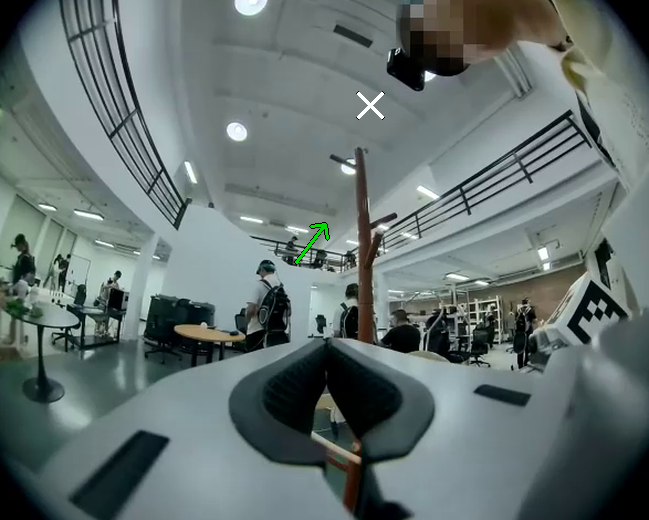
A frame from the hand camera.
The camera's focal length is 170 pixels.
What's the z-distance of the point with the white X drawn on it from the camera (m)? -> 3.55 meters
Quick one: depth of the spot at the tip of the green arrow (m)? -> 9.14 meters
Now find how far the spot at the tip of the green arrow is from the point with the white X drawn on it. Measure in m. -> 6.17 meters
